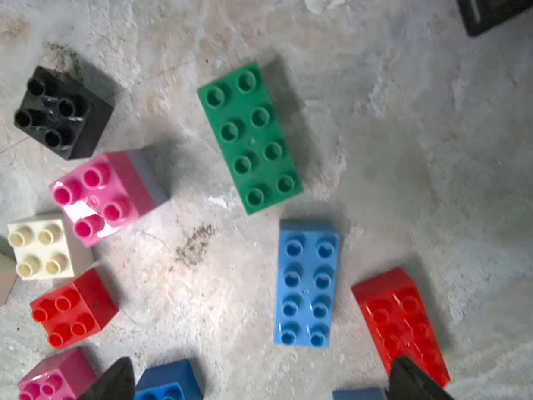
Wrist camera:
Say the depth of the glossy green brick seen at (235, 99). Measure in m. 0.138 m
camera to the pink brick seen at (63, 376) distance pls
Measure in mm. 174 mm
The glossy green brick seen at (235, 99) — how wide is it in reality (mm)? 31 mm
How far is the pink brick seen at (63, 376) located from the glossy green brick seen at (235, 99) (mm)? 182 mm
